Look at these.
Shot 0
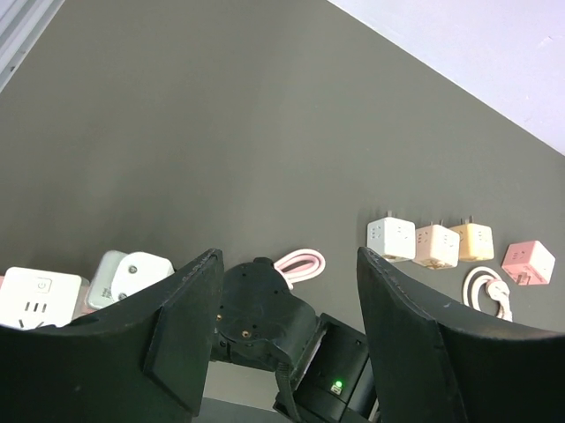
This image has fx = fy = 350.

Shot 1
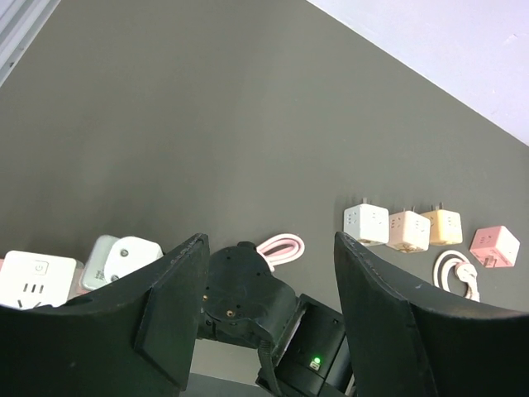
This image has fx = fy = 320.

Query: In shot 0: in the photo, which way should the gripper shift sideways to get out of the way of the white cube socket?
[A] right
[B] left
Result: [B] left
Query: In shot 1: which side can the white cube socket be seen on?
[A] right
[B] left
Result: [A] right
